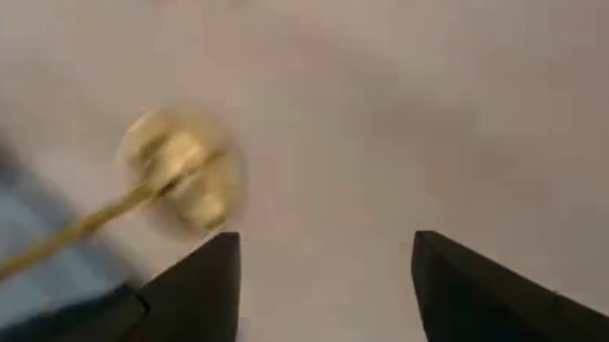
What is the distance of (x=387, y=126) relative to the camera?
7.19 inches

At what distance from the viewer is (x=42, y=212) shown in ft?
1.07

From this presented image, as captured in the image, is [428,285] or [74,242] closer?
[428,285]

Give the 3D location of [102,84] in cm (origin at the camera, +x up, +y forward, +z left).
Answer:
(4.4, 24.9, 10.3)

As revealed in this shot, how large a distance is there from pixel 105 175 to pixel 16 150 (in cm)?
8.7

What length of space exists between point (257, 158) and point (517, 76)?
0.356 ft

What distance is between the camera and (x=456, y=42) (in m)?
0.16

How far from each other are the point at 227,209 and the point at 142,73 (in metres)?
0.08

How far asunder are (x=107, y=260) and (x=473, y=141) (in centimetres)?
23.8

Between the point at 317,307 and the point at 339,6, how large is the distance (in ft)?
0.44

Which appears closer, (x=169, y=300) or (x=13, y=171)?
(x=169, y=300)

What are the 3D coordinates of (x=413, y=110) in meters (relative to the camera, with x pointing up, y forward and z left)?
(0.021, 0.175, -0.037)

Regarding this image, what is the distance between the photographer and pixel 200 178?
23.7 cm

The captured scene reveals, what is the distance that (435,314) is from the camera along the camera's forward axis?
0.309 ft

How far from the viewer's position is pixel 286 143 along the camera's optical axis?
20.7 cm

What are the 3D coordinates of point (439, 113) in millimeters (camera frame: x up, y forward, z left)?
(19, 171, -45)

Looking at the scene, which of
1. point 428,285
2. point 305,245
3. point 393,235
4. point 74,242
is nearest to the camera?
point 428,285

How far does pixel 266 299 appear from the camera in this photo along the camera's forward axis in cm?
25.0

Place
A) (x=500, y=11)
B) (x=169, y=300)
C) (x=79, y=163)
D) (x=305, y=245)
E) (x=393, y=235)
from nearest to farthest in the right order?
(x=169, y=300) < (x=500, y=11) < (x=393, y=235) < (x=305, y=245) < (x=79, y=163)

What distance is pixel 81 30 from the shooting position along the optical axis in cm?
24.1

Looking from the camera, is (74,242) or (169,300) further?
(74,242)

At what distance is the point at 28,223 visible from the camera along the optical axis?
0.34 metres

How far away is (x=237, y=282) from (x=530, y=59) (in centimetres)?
11.2
